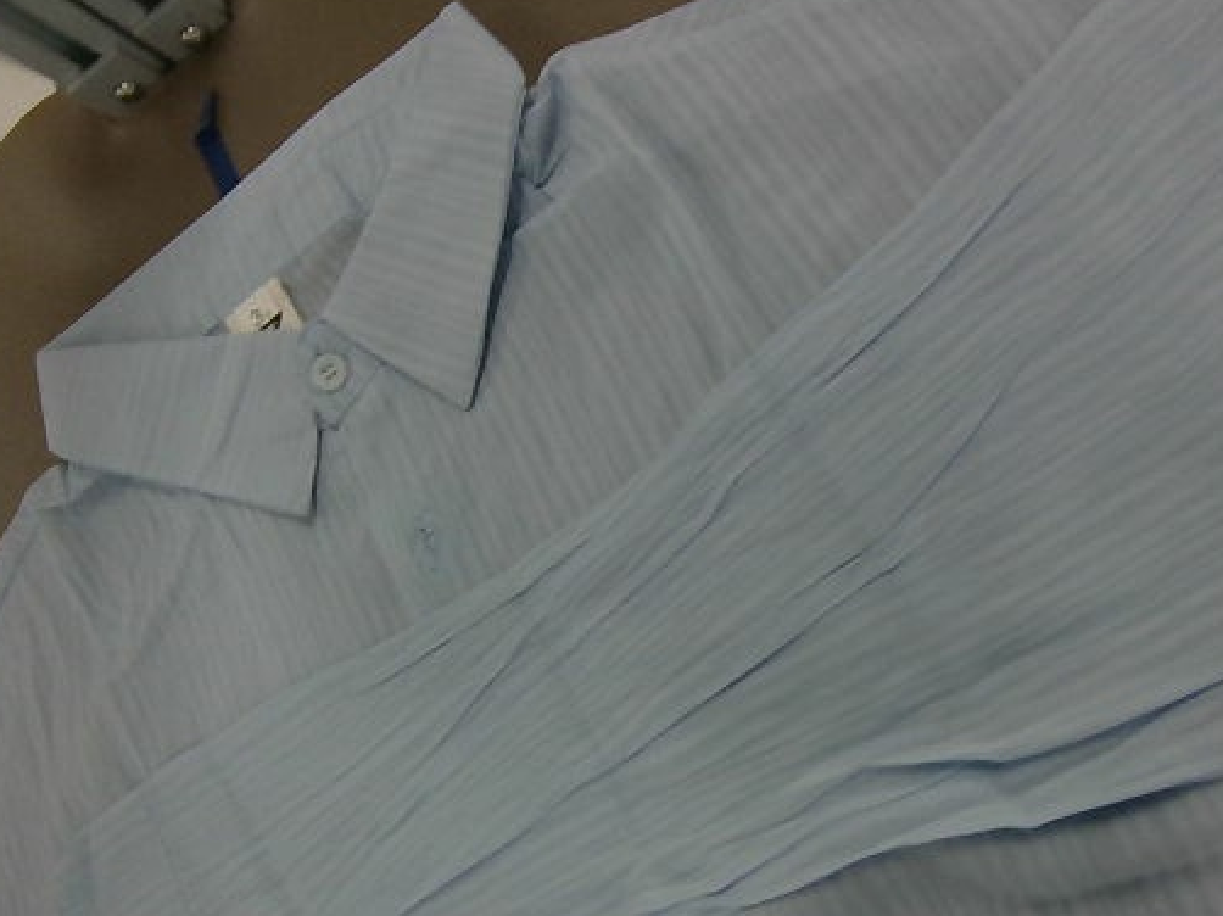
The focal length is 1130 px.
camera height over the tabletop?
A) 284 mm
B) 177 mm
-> A
